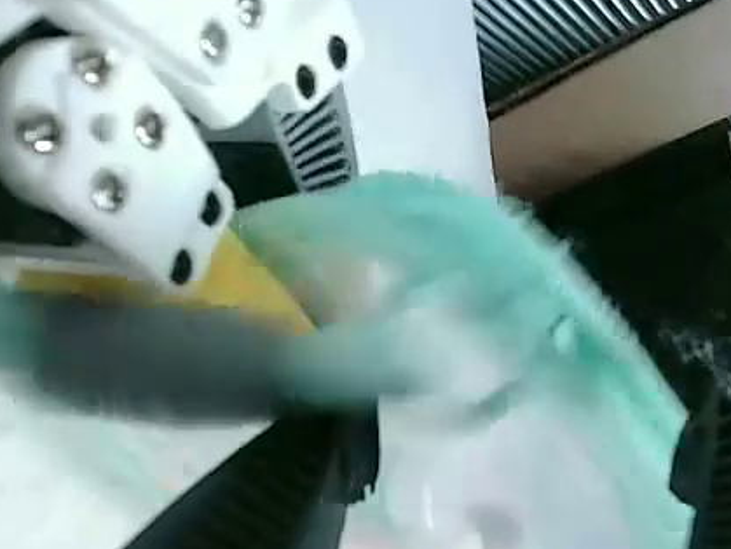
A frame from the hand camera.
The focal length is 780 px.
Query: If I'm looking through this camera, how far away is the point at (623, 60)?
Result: 102.0 centimetres
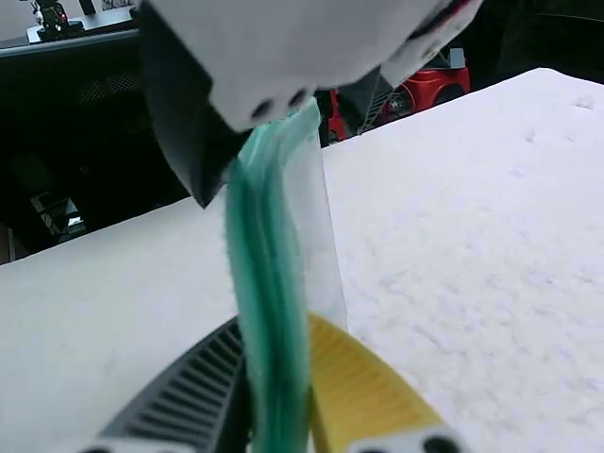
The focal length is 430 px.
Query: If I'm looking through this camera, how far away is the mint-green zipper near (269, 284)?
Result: 11.7 centimetres
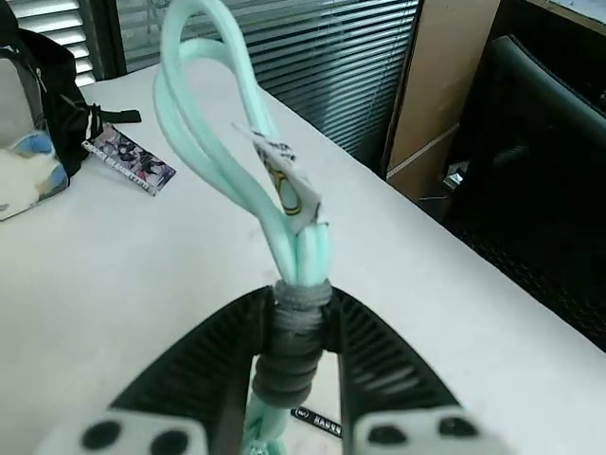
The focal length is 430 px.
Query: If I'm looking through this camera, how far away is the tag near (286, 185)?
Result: 12.5 centimetres
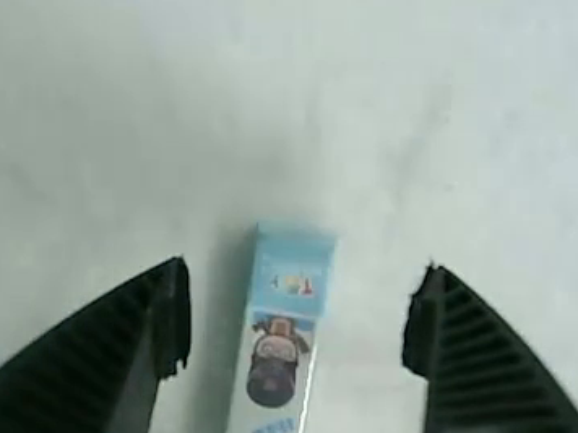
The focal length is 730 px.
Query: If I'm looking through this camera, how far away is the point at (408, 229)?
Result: 16.9 centimetres
